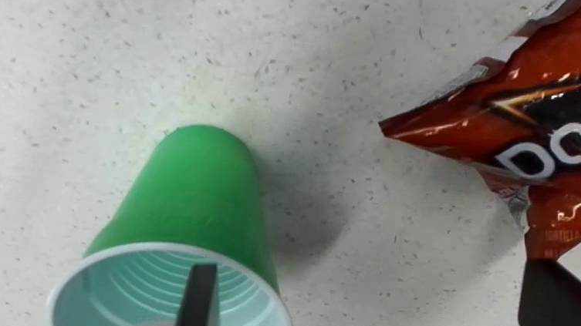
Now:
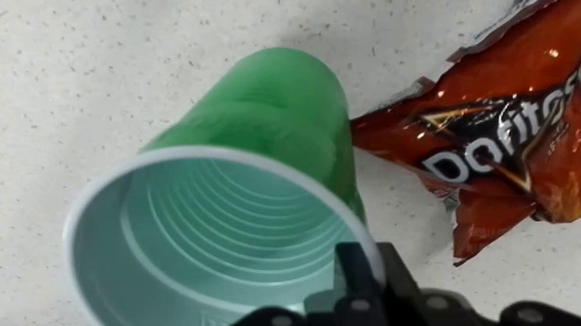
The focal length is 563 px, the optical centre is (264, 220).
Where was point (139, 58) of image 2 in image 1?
[150, 58]
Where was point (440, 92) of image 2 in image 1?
[512, 73]
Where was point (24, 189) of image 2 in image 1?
[28, 216]
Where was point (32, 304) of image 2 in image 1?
out of view
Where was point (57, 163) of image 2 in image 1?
[63, 184]
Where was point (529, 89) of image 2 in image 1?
out of view
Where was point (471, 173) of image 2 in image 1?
[557, 165]
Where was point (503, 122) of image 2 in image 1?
out of view
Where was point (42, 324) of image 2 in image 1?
out of view
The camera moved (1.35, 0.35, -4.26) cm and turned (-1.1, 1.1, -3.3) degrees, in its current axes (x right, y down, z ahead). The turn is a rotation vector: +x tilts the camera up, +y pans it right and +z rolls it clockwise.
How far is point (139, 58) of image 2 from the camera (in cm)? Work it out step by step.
Same point in image 1: (150, 58)
Lens distortion: small
Corrected for the turn = (150, 58) rotated by (1.1, -1.1, 3.3) degrees = (148, 39)
Parallax in y = 39 - 58 = -19 px
Pixels from centre = 39 - 220 = -181 px
Depth = (focal length * move down - pixels from centre * move ahead) / parallax = (563 * 0.35 - (-181) * (-4.26)) / (-19) = (197.05 - 771.06) / (-19) = -574.01 / (-19) = 30.2 cm
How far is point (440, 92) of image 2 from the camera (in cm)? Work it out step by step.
Same point in image 1: (512, 73)
Lens distortion: small
Corrected for the turn = (512, 73) rotated by (1.1, -1.1, 3.3) degrees = (509, 77)
Parallax in x = 509 - 440 = 69 px
Pixels from centre = 509 - 264 = 245 px
Depth = (focal length * move right - pixels from centre * move ahead) / parallax = (563 * 1.35 - 245 * (-4.26)) / 69 = (760.05 - (-1043.7)) / 69 = 1803.75 / 69 = 26.1 cm
